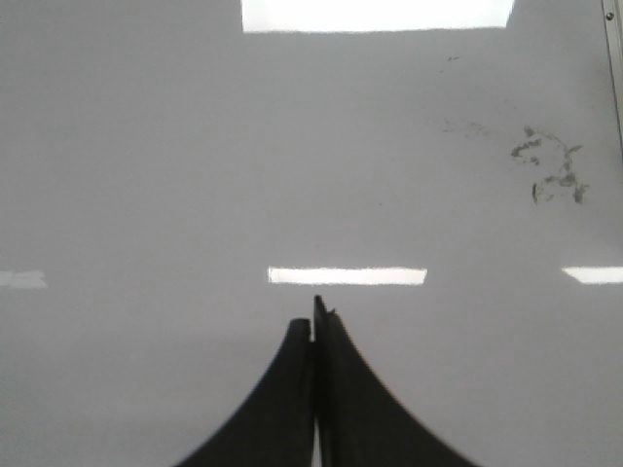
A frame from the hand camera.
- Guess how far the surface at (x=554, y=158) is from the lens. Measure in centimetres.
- about 35.5 centimetres
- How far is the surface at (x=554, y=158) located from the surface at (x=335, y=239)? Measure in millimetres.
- about 172 millimetres
